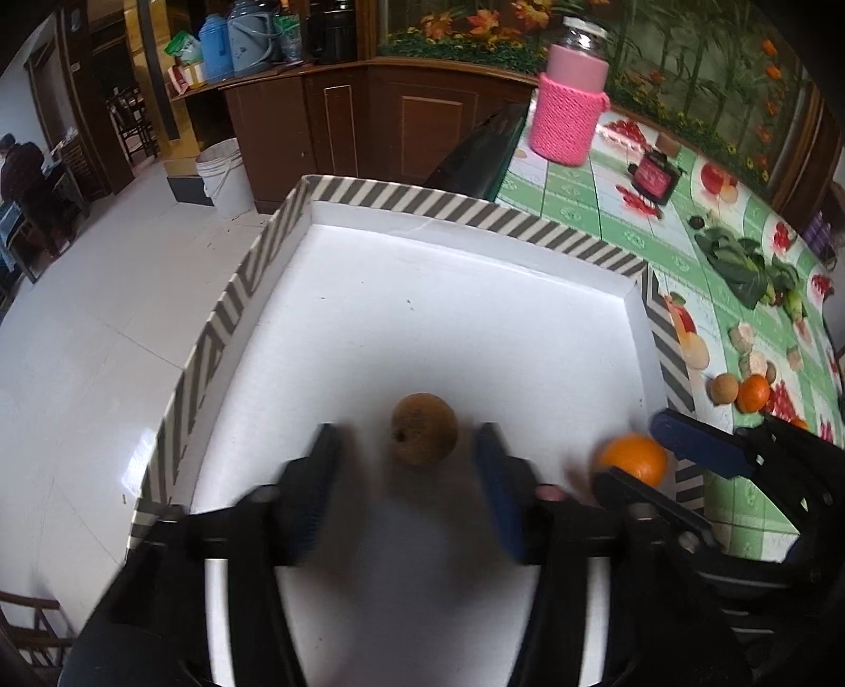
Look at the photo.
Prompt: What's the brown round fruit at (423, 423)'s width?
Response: Something like 2.5 centimeters.

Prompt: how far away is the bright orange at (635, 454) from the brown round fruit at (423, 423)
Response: It comes to 9.1 centimeters.

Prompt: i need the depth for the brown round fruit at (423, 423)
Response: Maybe 11.5 centimeters.

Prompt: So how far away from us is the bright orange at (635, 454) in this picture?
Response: Roughly 10.5 centimeters.

